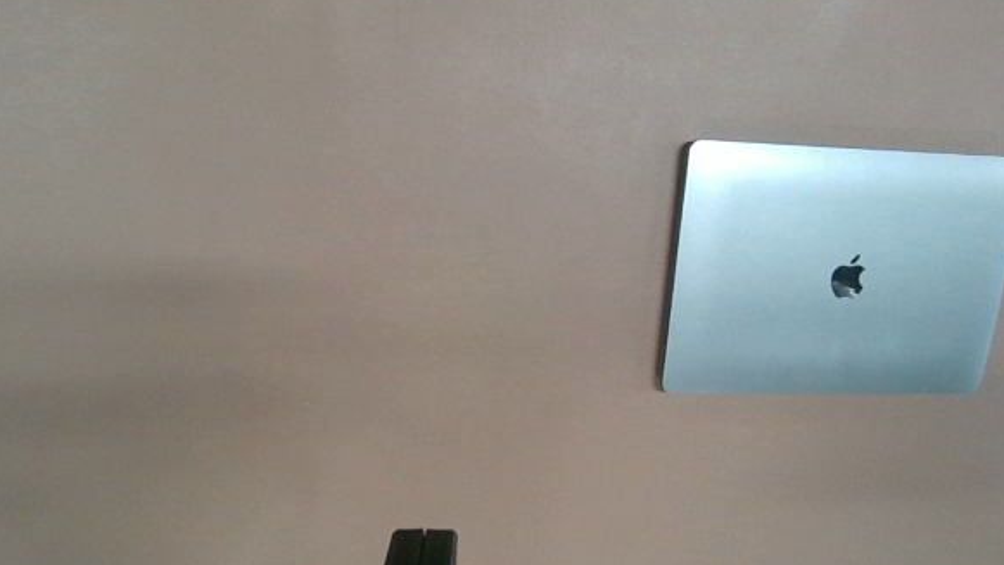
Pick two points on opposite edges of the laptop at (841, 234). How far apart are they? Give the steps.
Actual span ≈ 21.2 cm
Edges: (832, 393), (846, 148)
Span in pixels = sqrt((846 - 832)^2 + (393 - 148)^2) = 245 px
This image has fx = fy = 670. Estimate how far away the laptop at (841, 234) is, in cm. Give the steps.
Depth = focal length * actual span / span in pixels = 670 * 21.2 / 245 = 58.0 cm
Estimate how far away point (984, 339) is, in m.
0.596
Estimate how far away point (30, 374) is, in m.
0.517
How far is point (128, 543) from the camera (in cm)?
55.9
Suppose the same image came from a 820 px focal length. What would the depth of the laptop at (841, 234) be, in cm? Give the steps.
Depth = focal length * actual span / span in pixels = 820 * 21.2 / 245 = 71.0 cm
